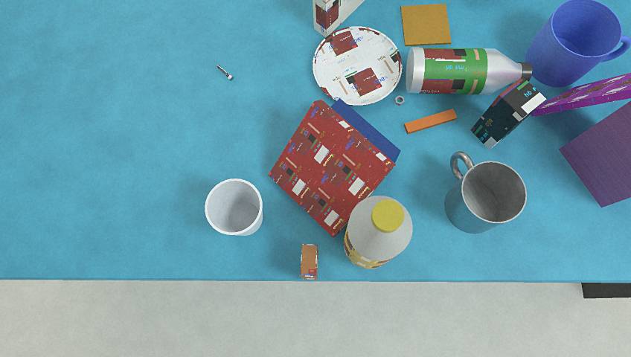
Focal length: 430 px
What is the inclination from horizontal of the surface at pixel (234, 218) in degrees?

0

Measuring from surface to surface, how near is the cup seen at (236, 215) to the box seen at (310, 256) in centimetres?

6

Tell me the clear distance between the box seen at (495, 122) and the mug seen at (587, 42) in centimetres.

9

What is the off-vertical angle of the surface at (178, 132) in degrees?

90

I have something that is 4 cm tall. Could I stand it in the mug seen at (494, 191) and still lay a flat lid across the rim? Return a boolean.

true

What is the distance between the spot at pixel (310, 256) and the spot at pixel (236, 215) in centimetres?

14

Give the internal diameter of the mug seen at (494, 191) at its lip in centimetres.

8

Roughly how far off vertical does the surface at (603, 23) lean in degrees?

0

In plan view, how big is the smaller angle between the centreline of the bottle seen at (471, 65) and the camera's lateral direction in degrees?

2

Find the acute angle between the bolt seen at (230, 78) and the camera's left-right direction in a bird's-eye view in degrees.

44

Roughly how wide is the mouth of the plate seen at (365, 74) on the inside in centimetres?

13

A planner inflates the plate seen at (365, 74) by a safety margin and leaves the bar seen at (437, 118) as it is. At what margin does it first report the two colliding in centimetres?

5

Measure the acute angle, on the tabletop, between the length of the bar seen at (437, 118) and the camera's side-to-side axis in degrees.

17

